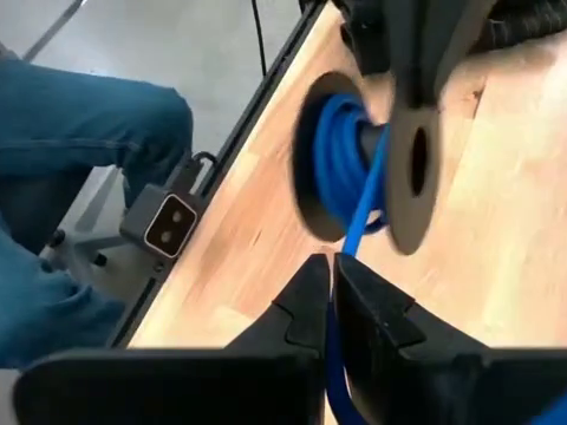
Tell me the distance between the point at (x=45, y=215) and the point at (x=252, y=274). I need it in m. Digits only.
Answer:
0.63
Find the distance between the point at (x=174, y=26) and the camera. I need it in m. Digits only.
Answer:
1.76
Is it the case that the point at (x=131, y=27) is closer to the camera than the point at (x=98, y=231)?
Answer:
Nope
